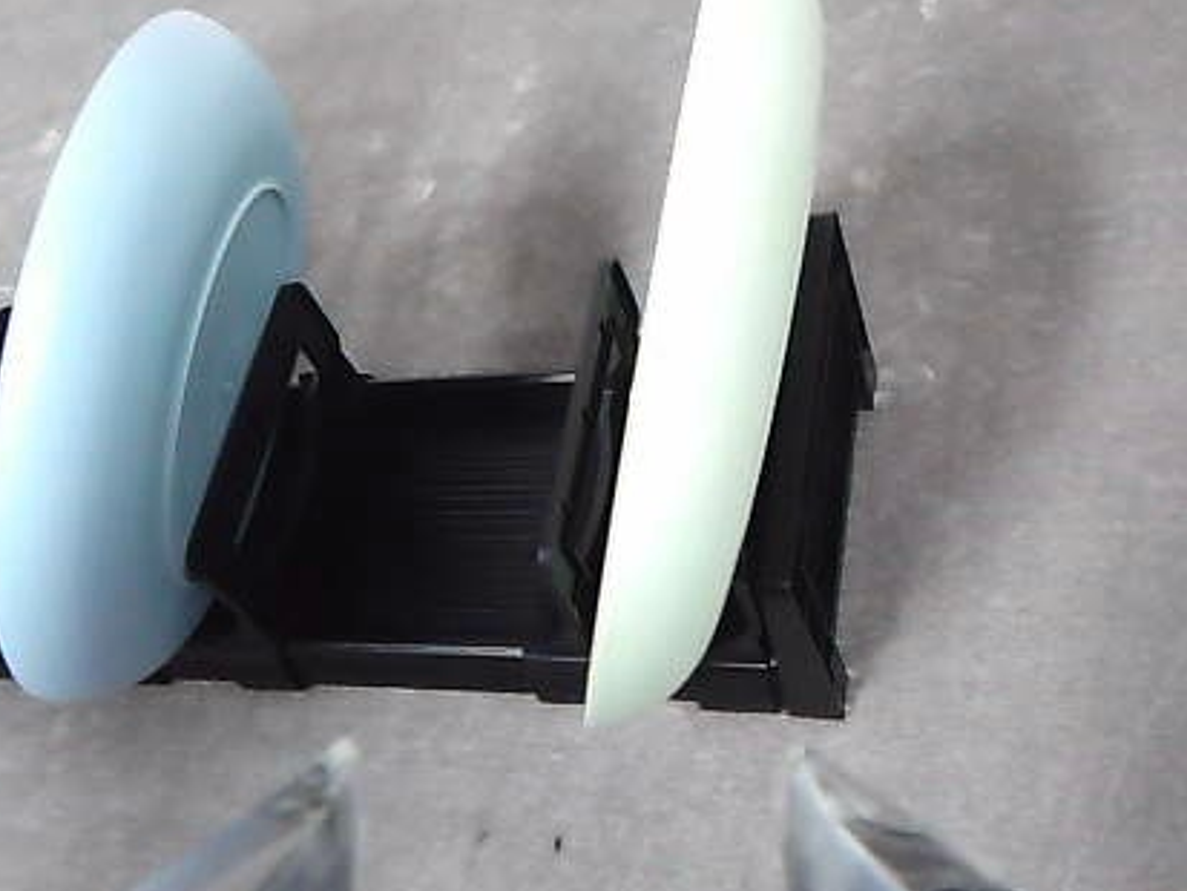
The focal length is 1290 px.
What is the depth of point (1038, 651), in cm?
36.4
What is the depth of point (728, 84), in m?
0.239
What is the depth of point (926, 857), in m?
0.105
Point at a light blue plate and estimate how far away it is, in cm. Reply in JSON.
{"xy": [165, 242], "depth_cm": 31.0}
